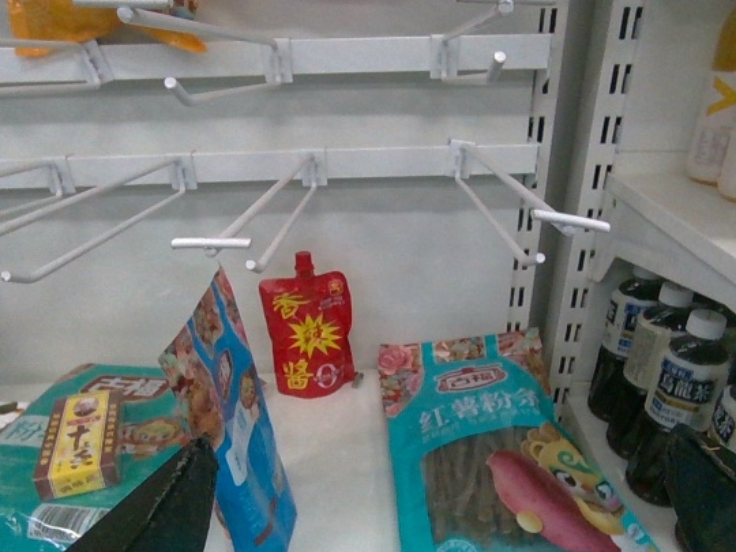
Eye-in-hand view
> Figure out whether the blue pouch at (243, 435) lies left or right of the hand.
For the blue pouch at (243, 435), it's left.
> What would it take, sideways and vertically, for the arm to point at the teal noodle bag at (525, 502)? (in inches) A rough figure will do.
Translate 4 in to the right and 11 in down.
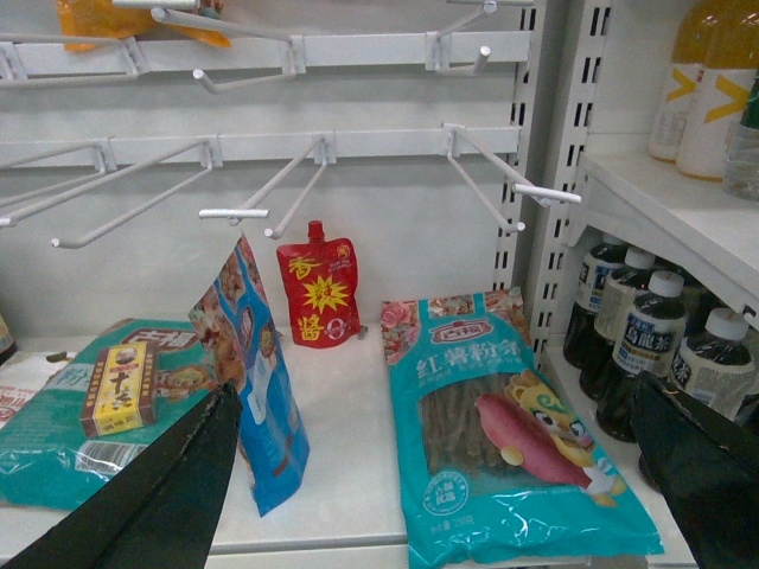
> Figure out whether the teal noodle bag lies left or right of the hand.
For the teal noodle bag, it's right.
